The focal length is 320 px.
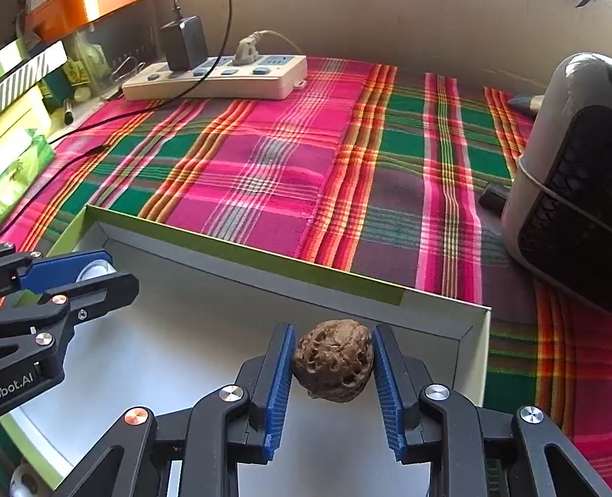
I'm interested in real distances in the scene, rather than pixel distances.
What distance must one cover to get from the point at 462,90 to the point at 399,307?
31.1 cm

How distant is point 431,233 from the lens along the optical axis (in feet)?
0.605

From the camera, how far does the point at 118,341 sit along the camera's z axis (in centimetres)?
15.4

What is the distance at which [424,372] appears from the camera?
0.085m

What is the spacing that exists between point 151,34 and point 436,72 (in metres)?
0.504

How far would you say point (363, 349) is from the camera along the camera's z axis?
0.335 feet

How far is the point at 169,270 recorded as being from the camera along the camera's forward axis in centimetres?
17.9

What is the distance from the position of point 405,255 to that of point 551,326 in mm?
99

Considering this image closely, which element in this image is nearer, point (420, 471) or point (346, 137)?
point (420, 471)

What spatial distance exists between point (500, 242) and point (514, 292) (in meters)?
0.036

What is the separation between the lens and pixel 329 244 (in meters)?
0.185

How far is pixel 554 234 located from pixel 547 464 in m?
0.125

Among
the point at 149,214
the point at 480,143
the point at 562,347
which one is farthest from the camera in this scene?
the point at 480,143

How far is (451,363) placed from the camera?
0.133 metres

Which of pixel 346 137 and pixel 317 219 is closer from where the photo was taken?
pixel 317 219

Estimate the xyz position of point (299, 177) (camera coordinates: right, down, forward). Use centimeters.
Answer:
(-0.5, -5.0, 22.1)

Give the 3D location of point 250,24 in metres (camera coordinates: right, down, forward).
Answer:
(-0.098, -0.364, 0.422)

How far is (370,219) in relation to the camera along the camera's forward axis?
19.4 centimetres

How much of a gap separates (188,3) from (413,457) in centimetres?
63.8

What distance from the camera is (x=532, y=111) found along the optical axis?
10.52 inches

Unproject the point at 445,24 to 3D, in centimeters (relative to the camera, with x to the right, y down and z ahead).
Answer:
(18.2, -30.8, 32.5)

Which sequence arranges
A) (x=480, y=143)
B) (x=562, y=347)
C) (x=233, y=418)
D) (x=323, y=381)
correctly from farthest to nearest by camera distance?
1. (x=480, y=143)
2. (x=562, y=347)
3. (x=323, y=381)
4. (x=233, y=418)

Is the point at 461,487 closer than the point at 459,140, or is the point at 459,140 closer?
the point at 461,487
